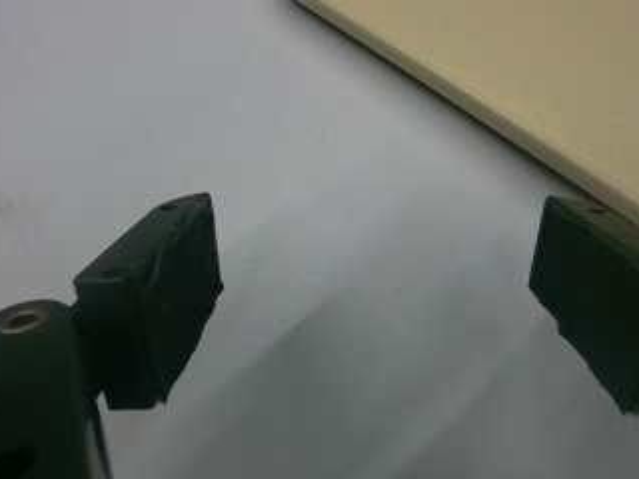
Depth order question: does the spot at (216,426) come after the spot at (114,288) going away from the camera? Yes or no?
yes
Please identify which of the spot at (362,344) and the spot at (388,98) is nearest the camera.
Closer: the spot at (362,344)
Depth comparison between the spot at (394,182) and the spot at (132,428): which is farther?
The spot at (394,182) is the farther one.
For the log: distance between the spot at (114,288) and the spot at (362,344)? (Unit: centimetres)
Around 6.8 centimetres, point to point.
